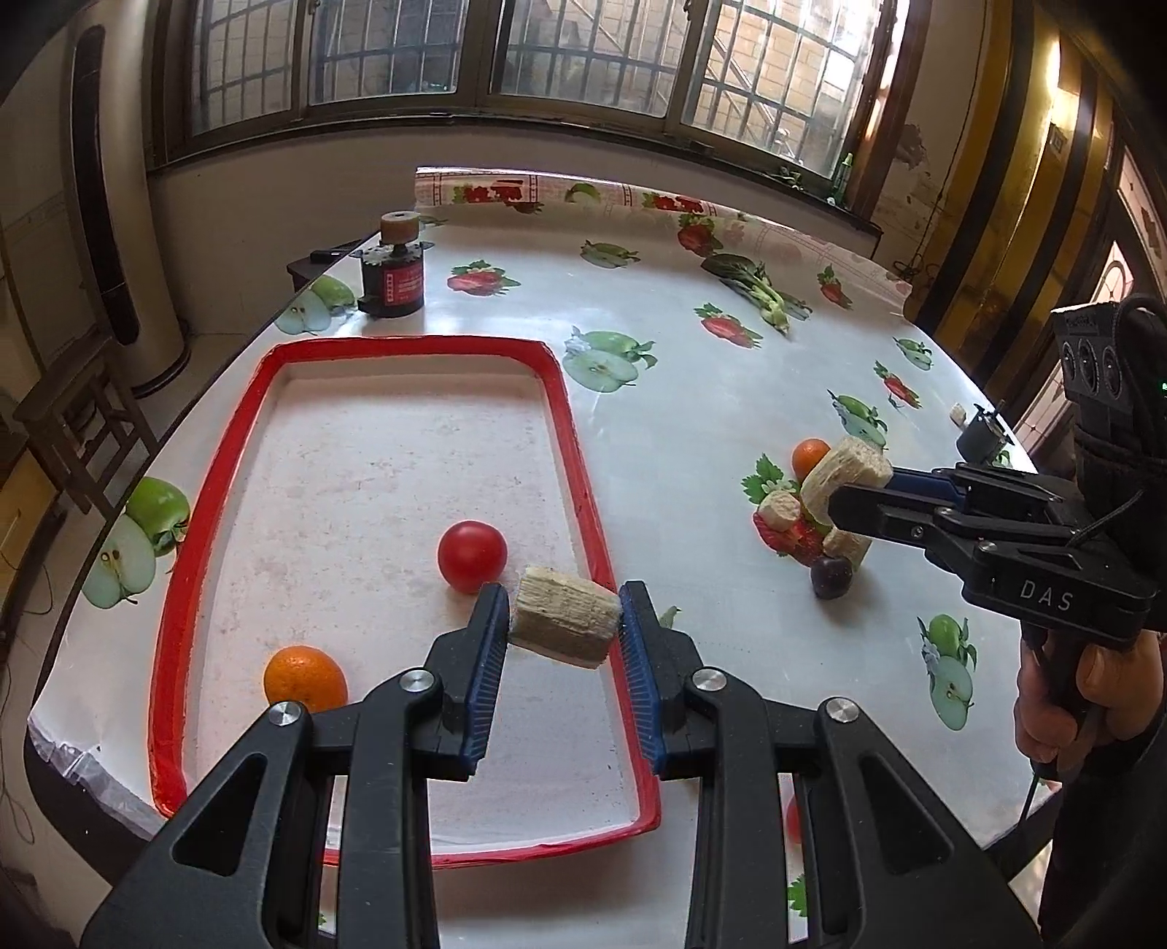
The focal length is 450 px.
### In top-left-origin pixel coordinates, is the y of the beige chunk @ <565, 617> minus the y of the cork @ <399, 225> positive or negative?
positive

### A graduated filter darkens the photo progressively toward its bottom edge. Which of the cork @ <399, 225> or the red tomato @ <472, 552> gets darkened more?
the red tomato

### Which of the beige chunk @ <565, 617> or the red tomato @ <472, 552> would a ball rolled straight from the camera at constant speed take longer to hit, if aimed at each in turn?
the red tomato

### If depth is the z coordinate along the optical axis, pointing away from the lens, is the depth of the red tomato @ <472, 552> lower than that of the beige chunk @ <565, 617>?
no

